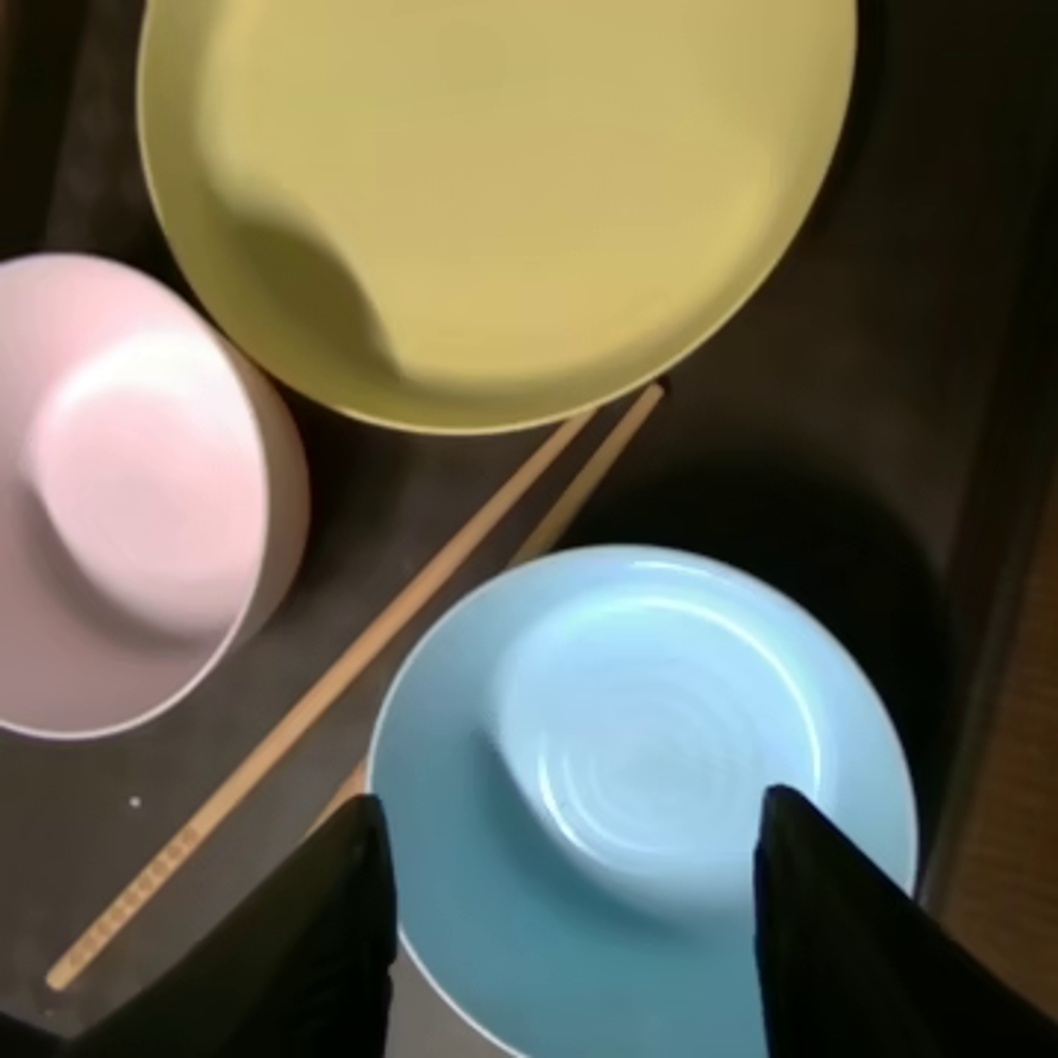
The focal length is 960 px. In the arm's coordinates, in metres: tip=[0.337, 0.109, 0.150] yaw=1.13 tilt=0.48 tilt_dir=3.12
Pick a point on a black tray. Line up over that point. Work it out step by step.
Black tray: at (841, 454)
Spot straight below the gripper: (683, 666)
Error right in the image ≈ 0.039 m
Error up in the image ≈ 0.055 m
Image right, in the arm's axes = (cos(yaw), sin(yaw)) = (cos(1.13), sin(1.13)) = (0.427, 0.904)
Image up, in the arm's axes = (-sin(yaw), cos(yaw)) = (-0.904, 0.427)
Move = error right * image right + error up * image up = 0.039 * (0.427, 0.904) + 0.055 * (-0.904, 0.427) = (-0.033, 0.059) m
Target = tip + move = (0.337, 0.109) + (-0.033, 0.059) = (0.304, 0.168) m
Length of the move = sqrt((-0.033)^2 + 0.059^2) = 0.068 m
Lined up already (within 0.02 m)? 0.068 >= 0.02, so no
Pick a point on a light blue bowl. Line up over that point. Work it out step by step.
Light blue bowl: at (627, 689)
Spot straight below the gripper: (683, 666)
Error right in the image ≈ -0.014 m
Error up in the image ≈ -0.007 m
Image right, in the arm's axes = (cos(yaw), sin(yaw)) = (cos(1.13), sin(1.13)) = (0.427, 0.904)
Image up, in the arm's axes = (-sin(yaw), cos(yaw)) = (-0.904, 0.427)
Move = error right * image right + error up * image up = -0.014 * (0.427, 0.904) + (-0.007) * (-0.904, 0.427) = (0.000, -0.016) m
Target = tip + move = (0.337, 0.109) + (0.000, -0.016) = (0.337, 0.093) m
Length of the move = sqrt(0.000^2 + (-0.016)^2) = 0.016 m
Lined up already (within 0.02 m)? 0.016 < 0.02, so yes
